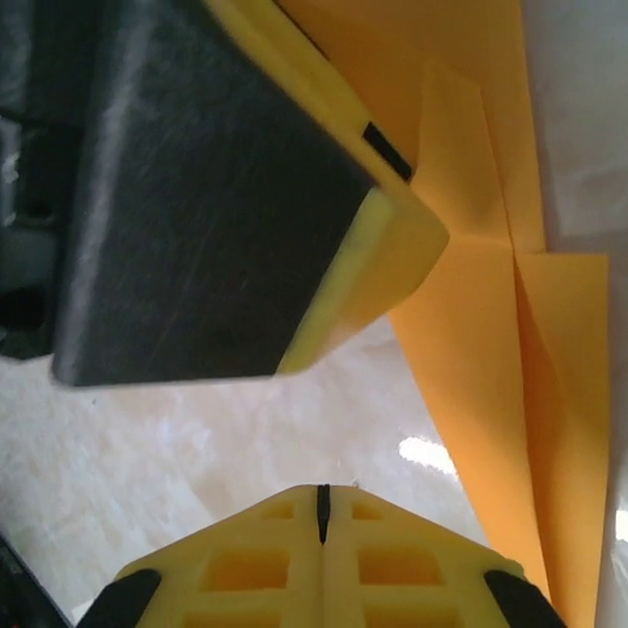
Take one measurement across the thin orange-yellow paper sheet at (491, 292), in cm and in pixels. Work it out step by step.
Actual span: about 4.9 cm
Edges: (395, 327), (596, 256)
Apparent span = sqrt((596 - 395)^2 + (327 - 256)^2) = 213 px
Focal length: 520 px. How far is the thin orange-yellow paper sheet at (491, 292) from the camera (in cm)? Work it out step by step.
Depth = focal length * actual span / apparent span = 520 * 4.9 / 213 = 12.0 cm
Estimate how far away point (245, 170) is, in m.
0.06
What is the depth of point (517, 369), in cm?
11.3
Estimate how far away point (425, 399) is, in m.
0.13
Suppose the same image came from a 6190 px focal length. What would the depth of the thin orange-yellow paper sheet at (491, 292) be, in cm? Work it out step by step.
Depth = focal length * actual span / apparent span = 6190 * 4.9 / 213 = 142.4 cm
